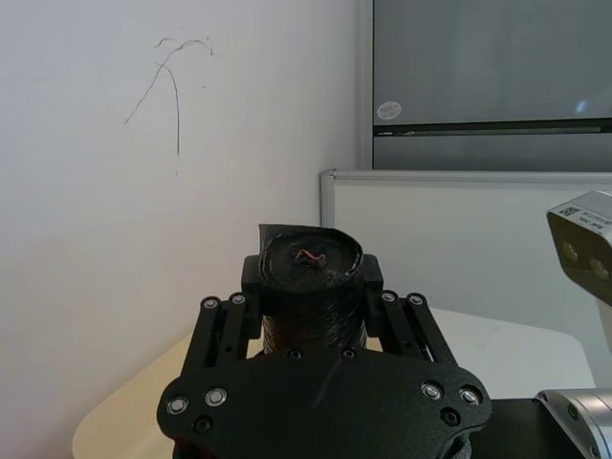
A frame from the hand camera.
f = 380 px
- If you measured from the camera, would the spot at pixel (83,132) or the spot at pixel (185,229) be closer?
- The spot at pixel (83,132).
- If you measured from the camera, would the spot at pixel (531,256) or the spot at pixel (120,120) be closer?
- The spot at pixel (120,120).
- If you measured from the camera, would the spot at pixel (299,403) or the spot at pixel (474,97) be closer?
- The spot at pixel (299,403).
- What's the camera depth reading for the spot at pixel (406,181), in m?
- About 0.850 m.
- How far is the spot at pixel (83,132) away from the spot at pixel (185,229), in m?
- About 0.186 m.
